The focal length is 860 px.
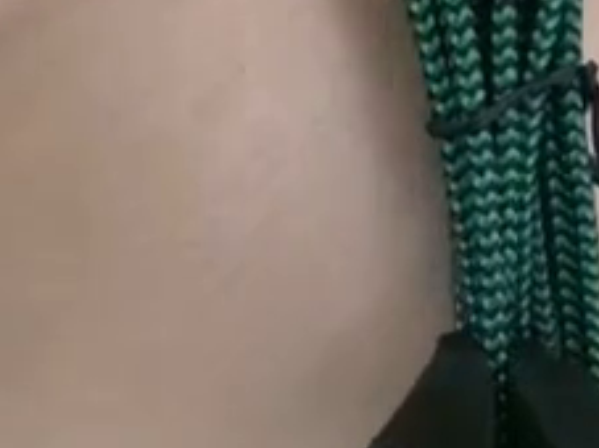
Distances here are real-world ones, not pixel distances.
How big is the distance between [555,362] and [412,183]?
0.032 m

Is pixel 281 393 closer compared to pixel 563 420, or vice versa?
pixel 563 420

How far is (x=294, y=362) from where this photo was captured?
0.109 m

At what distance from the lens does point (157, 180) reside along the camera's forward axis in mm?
102

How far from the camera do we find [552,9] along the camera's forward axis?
0.101m

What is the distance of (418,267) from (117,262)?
39 mm

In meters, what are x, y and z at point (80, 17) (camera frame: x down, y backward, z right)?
(-0.023, -0.098, -0.024)

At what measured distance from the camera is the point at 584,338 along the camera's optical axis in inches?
4.27

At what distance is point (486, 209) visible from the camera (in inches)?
4.03

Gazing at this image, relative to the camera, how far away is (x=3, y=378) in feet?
0.324

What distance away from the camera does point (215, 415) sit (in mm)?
107

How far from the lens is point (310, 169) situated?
10.8cm

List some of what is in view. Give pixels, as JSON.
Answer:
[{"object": "black twist tie", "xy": [539, 88]}]

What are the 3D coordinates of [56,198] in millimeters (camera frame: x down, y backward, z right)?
(-3, -99, -26)

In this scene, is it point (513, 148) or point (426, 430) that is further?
point (513, 148)

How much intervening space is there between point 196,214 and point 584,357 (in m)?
0.053

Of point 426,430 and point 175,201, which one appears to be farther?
point 175,201

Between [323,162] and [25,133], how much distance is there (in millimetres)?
34
